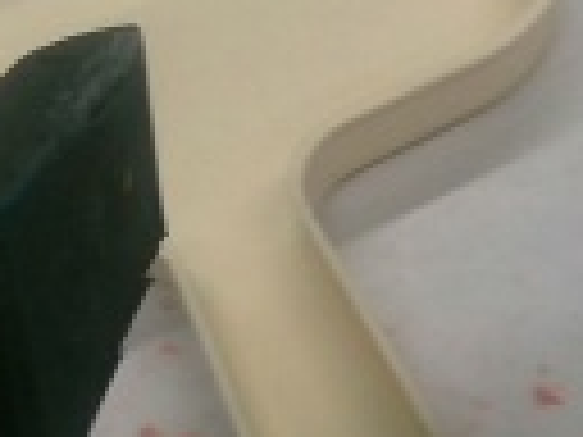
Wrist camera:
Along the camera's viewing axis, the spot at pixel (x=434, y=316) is 17.4 cm out.
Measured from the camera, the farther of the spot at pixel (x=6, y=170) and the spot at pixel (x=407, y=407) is the spot at pixel (x=407, y=407).
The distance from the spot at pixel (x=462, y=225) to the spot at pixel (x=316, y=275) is 2.9 cm.
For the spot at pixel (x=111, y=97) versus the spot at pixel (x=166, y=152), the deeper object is the spot at pixel (x=166, y=152).
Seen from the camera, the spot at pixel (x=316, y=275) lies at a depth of 18.4 cm.
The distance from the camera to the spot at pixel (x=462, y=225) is 18.3 cm.
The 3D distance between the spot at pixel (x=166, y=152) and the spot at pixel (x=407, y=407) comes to 7.6 cm.
